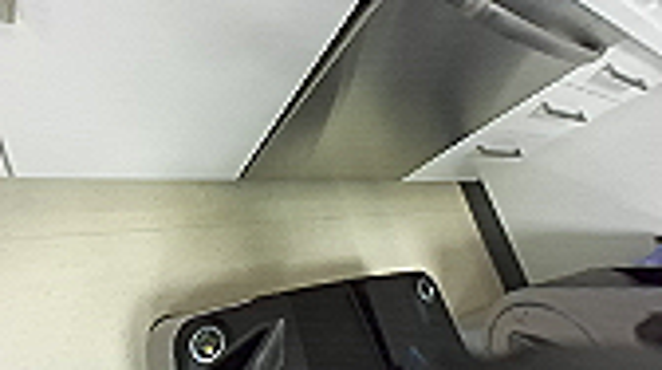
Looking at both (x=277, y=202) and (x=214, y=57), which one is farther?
(x=277, y=202)

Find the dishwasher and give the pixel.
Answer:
[423, 88]

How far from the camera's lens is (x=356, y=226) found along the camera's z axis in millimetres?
1237

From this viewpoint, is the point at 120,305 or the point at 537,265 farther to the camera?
the point at 537,265

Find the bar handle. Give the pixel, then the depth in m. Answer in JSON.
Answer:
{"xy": [522, 25], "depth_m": 0.528}

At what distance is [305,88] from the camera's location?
68.0 cm

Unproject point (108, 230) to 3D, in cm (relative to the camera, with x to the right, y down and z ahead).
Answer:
(-52.9, 10.8, 85.0)

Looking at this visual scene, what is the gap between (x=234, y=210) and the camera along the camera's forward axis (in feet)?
3.371

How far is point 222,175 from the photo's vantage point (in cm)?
93.6

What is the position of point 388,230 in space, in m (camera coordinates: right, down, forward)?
(0.210, 0.166, 1.309)

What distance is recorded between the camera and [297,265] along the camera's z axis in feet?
3.451

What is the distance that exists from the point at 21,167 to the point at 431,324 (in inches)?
36.82

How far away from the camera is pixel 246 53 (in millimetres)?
568

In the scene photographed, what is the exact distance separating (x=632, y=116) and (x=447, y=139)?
0.605 meters

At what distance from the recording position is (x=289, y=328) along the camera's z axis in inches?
26.38

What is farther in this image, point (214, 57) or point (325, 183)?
point (325, 183)

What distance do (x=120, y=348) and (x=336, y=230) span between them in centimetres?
66.3

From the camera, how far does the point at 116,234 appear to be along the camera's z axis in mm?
854

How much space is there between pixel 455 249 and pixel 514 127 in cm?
56.5
